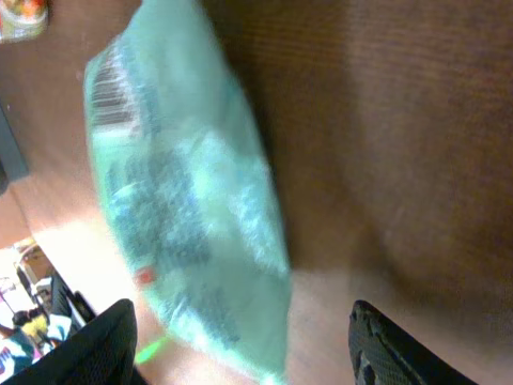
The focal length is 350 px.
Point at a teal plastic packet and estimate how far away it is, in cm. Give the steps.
Position in the image: (189, 202)
Edge pixels: (111, 224), (269, 173)
Apparent span = √((269 - 111)² + (224 - 173)²) = 166 px
Physical span ≈ 4.6 cm
Distance = focal length · physical span / apparent span = 350 · 4.6 / 166 = 9.7 cm
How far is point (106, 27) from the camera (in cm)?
15.7
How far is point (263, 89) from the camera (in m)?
0.10
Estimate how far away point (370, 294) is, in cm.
10.1
